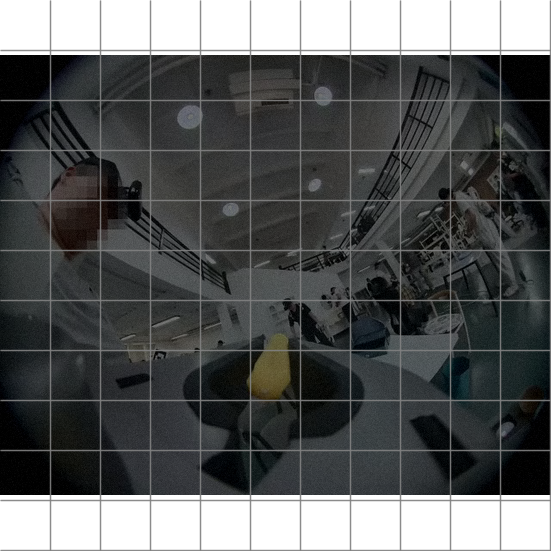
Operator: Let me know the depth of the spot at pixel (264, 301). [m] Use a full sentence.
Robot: The spot at pixel (264, 301) lies at roughly 4.31 m from the camera.
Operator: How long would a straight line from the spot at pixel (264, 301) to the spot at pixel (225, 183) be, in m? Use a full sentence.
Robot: The estimated distance from the spot at pixel (225, 183) to the spot at pixel (264, 301) is 4.44 m.
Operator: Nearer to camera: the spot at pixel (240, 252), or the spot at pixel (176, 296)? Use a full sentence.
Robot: Depth-wise, of the spot at pixel (240, 252) and the spot at pixel (176, 296), the nearer is the spot at pixel (176, 296).
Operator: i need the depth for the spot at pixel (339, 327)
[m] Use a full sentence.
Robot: The photo places the spot at pixel (339, 327) at a depth of 3.84 m.
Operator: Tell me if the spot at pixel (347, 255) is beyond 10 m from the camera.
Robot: No.
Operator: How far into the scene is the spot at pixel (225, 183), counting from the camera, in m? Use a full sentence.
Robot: Along the camera's viewing axis, the spot at pixel (225, 183) is 3.91 m out.
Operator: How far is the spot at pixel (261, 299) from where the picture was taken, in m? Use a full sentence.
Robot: The distance from the camera to the spot at pixel (261, 299) is 4.34 m.
